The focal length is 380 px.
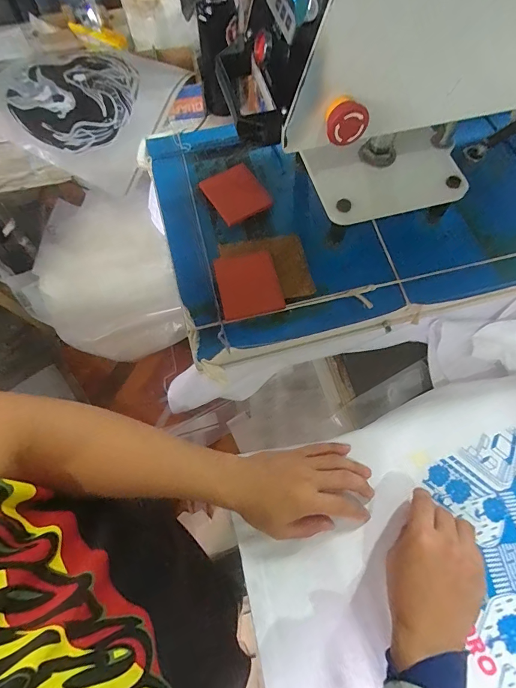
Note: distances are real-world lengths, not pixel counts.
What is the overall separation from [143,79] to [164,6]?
30.8cm

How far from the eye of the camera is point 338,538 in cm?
43.2

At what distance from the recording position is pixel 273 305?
1.569ft

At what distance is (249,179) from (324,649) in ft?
1.971

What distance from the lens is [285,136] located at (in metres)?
0.360

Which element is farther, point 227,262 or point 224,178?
point 224,178

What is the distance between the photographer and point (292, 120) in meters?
0.347

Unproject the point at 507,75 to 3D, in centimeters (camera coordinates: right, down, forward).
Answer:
(23.5, -25.3, 36.1)

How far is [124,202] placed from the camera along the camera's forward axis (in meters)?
1.216

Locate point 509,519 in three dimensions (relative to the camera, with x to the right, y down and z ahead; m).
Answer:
(0.288, 0.201, 0.438)

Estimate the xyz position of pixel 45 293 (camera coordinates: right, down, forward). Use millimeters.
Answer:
(-678, -162, 1222)

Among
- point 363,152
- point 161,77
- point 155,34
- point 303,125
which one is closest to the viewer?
point 303,125

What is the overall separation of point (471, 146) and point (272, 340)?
17.45 inches

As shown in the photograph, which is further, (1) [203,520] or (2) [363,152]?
(1) [203,520]

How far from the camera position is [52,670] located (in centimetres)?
19.6

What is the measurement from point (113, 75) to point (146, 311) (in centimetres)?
59.4

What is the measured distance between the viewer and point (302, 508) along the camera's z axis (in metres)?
0.407

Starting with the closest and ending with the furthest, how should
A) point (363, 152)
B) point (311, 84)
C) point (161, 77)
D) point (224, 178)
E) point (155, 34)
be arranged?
point (311, 84), point (363, 152), point (224, 178), point (161, 77), point (155, 34)

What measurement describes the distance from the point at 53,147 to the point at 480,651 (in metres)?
1.116

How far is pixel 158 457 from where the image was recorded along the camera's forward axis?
377 mm

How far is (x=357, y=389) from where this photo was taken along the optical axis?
1.957ft

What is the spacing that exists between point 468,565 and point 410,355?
0.329 metres

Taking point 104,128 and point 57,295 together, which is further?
point 57,295
